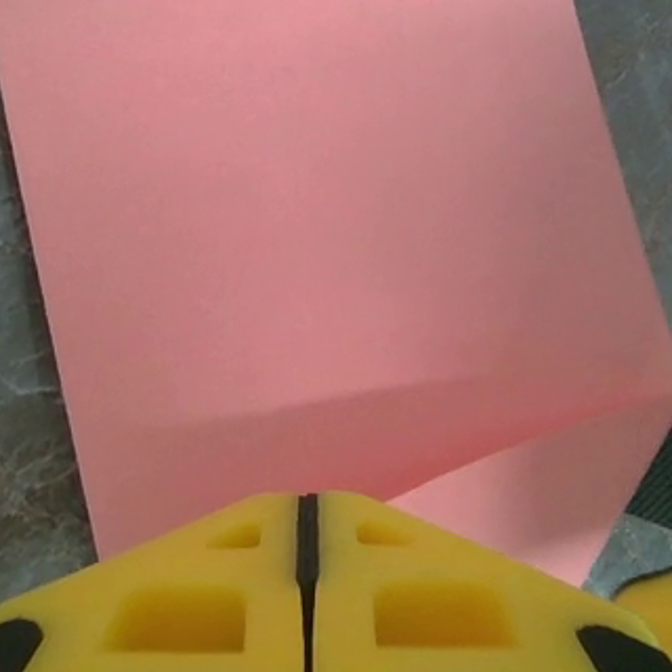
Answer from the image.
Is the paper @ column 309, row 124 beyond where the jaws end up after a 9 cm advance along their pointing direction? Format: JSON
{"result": false}
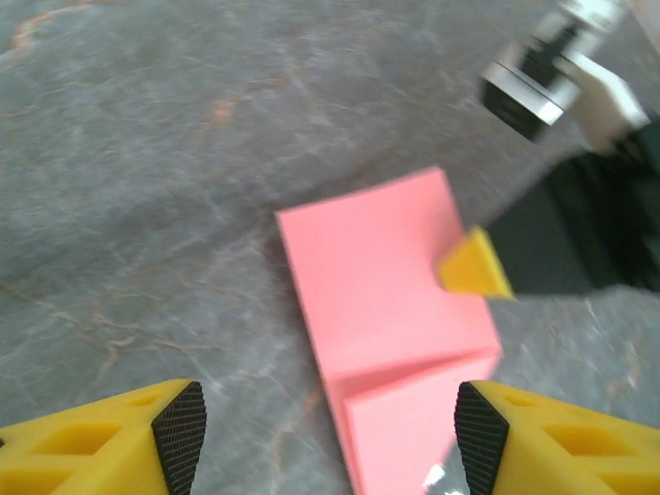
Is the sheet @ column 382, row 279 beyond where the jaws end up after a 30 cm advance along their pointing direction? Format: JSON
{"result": false}
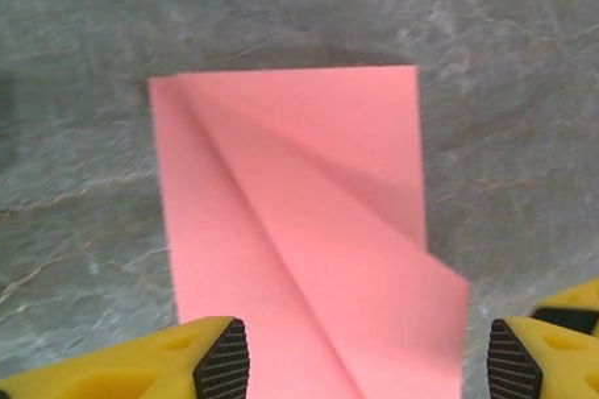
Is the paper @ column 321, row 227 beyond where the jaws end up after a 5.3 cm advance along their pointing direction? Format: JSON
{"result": true}
